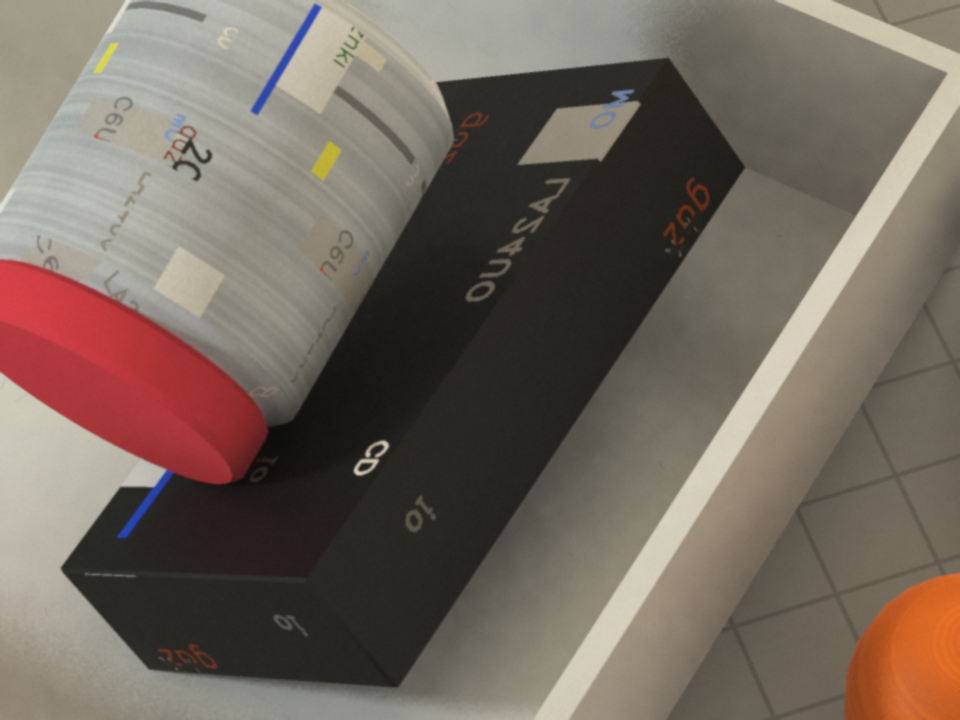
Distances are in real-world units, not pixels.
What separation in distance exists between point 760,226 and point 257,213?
0.19m

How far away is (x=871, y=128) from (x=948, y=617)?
0.15 metres

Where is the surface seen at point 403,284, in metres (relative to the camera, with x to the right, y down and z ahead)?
(-0.018, -0.018, 0.899)

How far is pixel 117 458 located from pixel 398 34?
0.15 meters

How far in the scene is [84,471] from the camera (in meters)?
0.94

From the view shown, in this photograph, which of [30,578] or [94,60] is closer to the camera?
[94,60]

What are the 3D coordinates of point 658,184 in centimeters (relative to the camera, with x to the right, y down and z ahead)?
(4.3, -4.2, 90.3)

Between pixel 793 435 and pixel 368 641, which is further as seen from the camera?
pixel 793 435

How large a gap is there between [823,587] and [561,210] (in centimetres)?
11.9

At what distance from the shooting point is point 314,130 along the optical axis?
841mm

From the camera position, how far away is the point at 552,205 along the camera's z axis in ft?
2.90

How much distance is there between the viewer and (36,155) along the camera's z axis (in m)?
0.86

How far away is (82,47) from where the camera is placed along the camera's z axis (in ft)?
3.35

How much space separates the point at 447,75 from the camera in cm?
101.2

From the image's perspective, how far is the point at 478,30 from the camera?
1009 mm

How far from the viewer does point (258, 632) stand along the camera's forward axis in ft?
2.82
